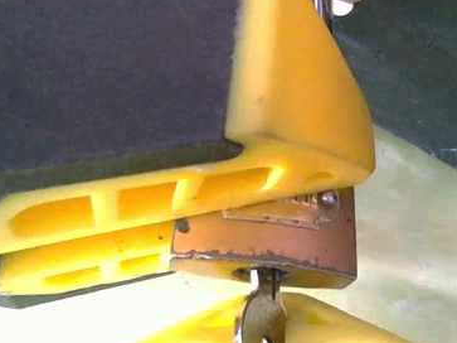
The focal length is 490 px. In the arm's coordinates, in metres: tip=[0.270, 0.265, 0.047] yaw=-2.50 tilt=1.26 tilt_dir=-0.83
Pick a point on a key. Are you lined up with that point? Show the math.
Key: pixel (259, 320)
Where the gripper would land if lowered vertically: (269, 321)
Gap right in the picture ≈ 0.004 m
Gap up in the picture ≈ -0.007 m
Picture right, in the arm's axes = (cos(yaw), sin(yaw)) = (cos(-2.50), sin(-2.50)) = (-0.801, -0.598)
Picture up, in the arm's axes = (-sin(yaw), cos(yaw)) = (0.598, -0.801)
Move = gap right × picture right + gap up × picture up = 0.004 × (-0.801, -0.598) + (-0.007) × (0.598, -0.801) = (-0.007, 0.003) m
Goal = tip + move = (0.270, 0.265) + (-0.007, 0.003) = (0.263, 0.268) m
Distance to move = √((-0.007)² + 0.003²) = 0.008 m
Lined up (within 0.02 m)? 0.008 < 0.02, so yes
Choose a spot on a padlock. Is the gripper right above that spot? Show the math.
Padlock: pixel (268, 247)
Where the gripper would land if lowered vertically: (269, 321)
Gap right in the picture ≈ 0.009 m
Gap up in the picture ≈ -0.001 m
Picture right, in the arm's axes = (cos(yaw), sin(yaw)) = (cos(-2.50), sin(-2.50)) = (-0.801, -0.598)
Picture up, in the arm's axes = (-sin(yaw), cos(yaw)) = (0.598, -0.801)
Move = gap right × picture right + gap up × picture up = 0.009 × (-0.801, -0.598) + (-0.001) × (0.598, -0.801) = (-0.008, -0.005) m
Goal = tip + move = (0.270, 0.265) + (-0.008, -0.005) = (0.262, 0.260) m
Distance to move = √((-0.008)² + (-0.005)²) = 0.009 m
Lined up (within 0.02 m)? 0.009 < 0.02, so yes
